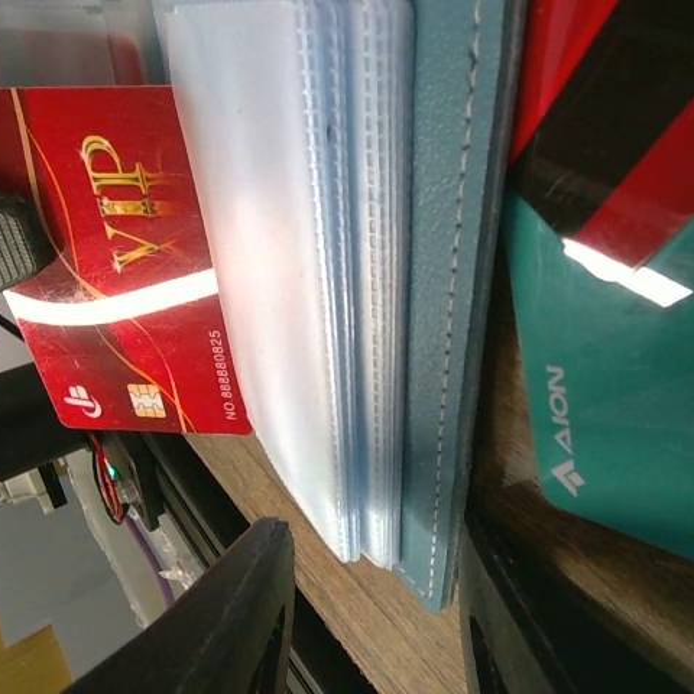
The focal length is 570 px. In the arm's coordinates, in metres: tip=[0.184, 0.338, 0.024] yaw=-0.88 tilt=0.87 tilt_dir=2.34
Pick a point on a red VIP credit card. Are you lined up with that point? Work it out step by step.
Red VIP credit card: at (112, 260)
Spot straight below the gripper: (396, 538)
Error right in the picture ≈ -0.074 m
Error up in the picture ≈ 0.034 m
Picture right, in the arm's axes = (cos(yaw), sin(yaw)) = (cos(-0.88), sin(-0.88)) = (0.637, -0.771)
Picture up, in the arm's axes = (-sin(yaw), cos(yaw)) = (0.771, 0.637)
Move = error right × picture right + error up × picture up = -0.074 × (0.637, -0.771) + 0.034 × (0.771, 0.637) = (-0.021, 0.079) m
Goal = tip + move = (0.184, 0.338) + (-0.021, 0.079) = (0.163, 0.417) m
Distance to move = √((-0.021)² + 0.079²) = 0.082 m
Lined up (within 0.02 m)? 0.082 ≥ 0.02, so no
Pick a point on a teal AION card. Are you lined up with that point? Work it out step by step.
Teal AION card: at (632, 420)
Spot straight below the gripper: (396, 538)
Error right in the picture ≈ 0.030 m
Error up in the picture ≈ 0.038 m
Picture right, in the arm's axes = (cos(yaw), sin(yaw)) = (cos(-0.88), sin(-0.88)) = (0.637, -0.771)
Picture up, in the arm's axes = (-sin(yaw), cos(yaw)) = (0.771, 0.637)
Move = error right × picture right + error up × picture up = 0.030 × (0.637, -0.771) + 0.038 × (0.771, 0.637) = (0.048, 0.001) m
Goal = tip + move = (0.184, 0.338) + (0.048, 0.001) = (0.232, 0.339) m
Distance to move = √(0.048² + 0.001²) = 0.048 m
Lined up (within 0.02 m)? 0.048 ≥ 0.02, so no
